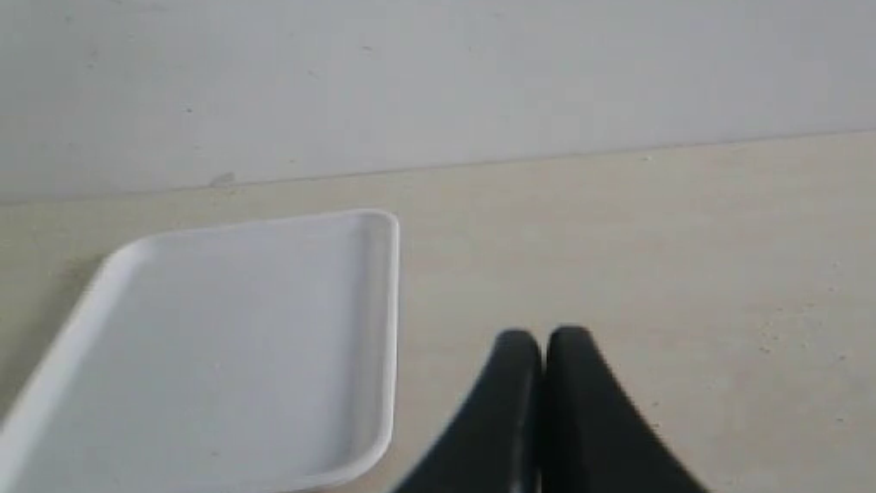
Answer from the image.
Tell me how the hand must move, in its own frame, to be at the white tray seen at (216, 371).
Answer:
0.177 m to the left; 0.198 m down; 0.299 m forward.
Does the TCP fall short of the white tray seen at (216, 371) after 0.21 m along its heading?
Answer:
Yes.
